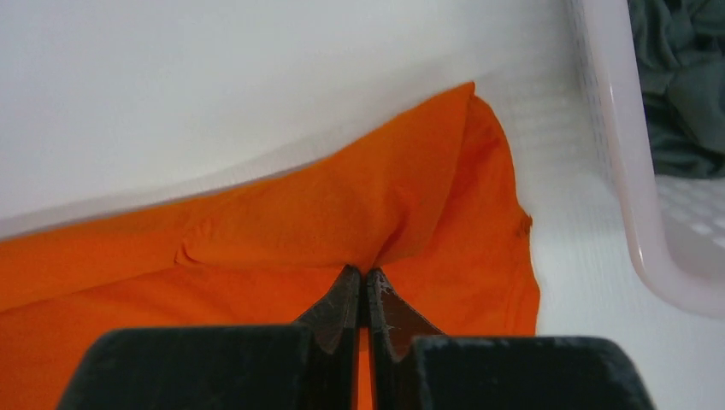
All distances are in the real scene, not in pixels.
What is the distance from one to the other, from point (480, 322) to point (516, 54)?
0.172 m

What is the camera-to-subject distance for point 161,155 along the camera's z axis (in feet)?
0.851

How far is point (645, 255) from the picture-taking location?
0.146 meters

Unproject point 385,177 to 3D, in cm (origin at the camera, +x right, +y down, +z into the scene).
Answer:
(0.9, -1.8, 20.6)

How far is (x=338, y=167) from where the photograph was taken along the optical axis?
0.224m

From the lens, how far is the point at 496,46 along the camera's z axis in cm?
22.8

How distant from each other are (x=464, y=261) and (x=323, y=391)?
0.197 meters

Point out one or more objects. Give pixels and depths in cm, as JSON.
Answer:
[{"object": "orange shirt", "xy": [402, 205], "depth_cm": 20.3}]

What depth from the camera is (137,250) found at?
0.795 ft

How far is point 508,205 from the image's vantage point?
0.229 metres

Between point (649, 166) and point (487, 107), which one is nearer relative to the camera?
point (649, 166)

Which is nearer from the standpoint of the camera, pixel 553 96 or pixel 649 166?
pixel 649 166

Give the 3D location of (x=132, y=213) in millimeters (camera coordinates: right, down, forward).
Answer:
(-162, 3, 252)

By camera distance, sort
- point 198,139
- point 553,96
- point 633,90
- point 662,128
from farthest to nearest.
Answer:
1. point 198,139
2. point 553,96
3. point 662,128
4. point 633,90

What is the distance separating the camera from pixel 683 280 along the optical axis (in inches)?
5.78

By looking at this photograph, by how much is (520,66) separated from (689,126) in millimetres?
95

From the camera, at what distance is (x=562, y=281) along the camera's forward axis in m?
0.257

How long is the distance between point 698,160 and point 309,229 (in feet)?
0.724
